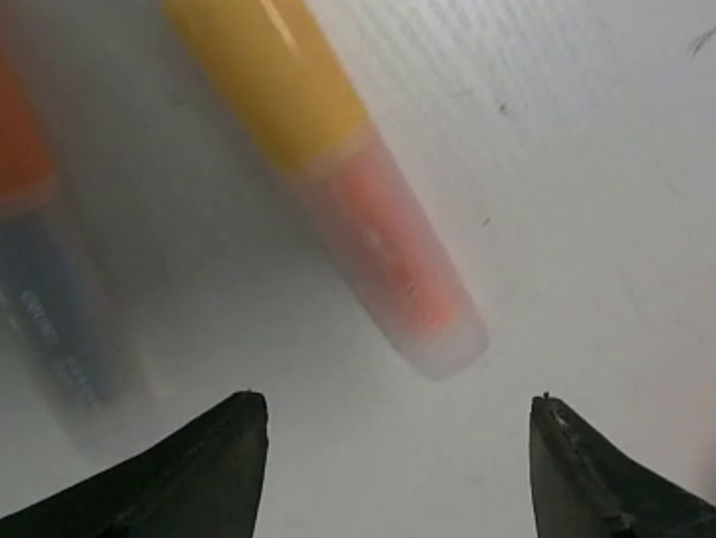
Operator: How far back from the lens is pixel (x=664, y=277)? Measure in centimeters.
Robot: I'd estimate 22.3 cm.
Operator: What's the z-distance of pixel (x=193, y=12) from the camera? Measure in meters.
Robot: About 0.149 m from the camera.
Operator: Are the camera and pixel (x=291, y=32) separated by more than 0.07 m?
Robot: yep
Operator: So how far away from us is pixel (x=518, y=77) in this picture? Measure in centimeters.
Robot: Close to 18.2 cm.
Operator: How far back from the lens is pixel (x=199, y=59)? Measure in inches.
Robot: Depth: 6.2 in.
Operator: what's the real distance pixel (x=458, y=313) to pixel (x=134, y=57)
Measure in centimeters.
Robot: Around 10.2 cm.
